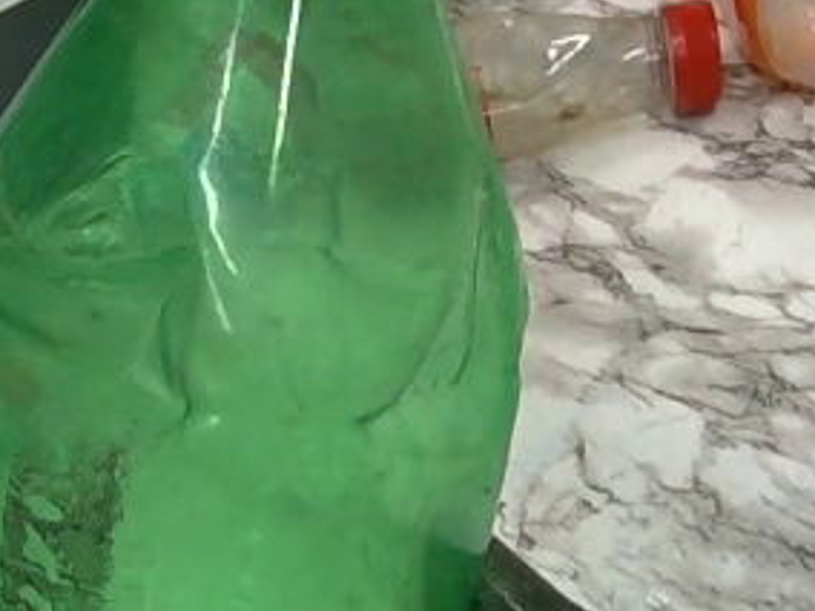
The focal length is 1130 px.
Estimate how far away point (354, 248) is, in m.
0.091
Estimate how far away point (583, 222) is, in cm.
42.6
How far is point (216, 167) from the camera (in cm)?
8.8
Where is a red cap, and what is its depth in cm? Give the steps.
Location: (695, 55)
Opposite edges: (687, 1), (703, 114)
Size in the image = sqrt((703 - 687)^2 + (114 - 1)^2) = 114 px
Physical size: about 4.2 cm
Depth = focal length * physical size / size in the image = 1130 * 4.2 / 114 = 41.6 cm
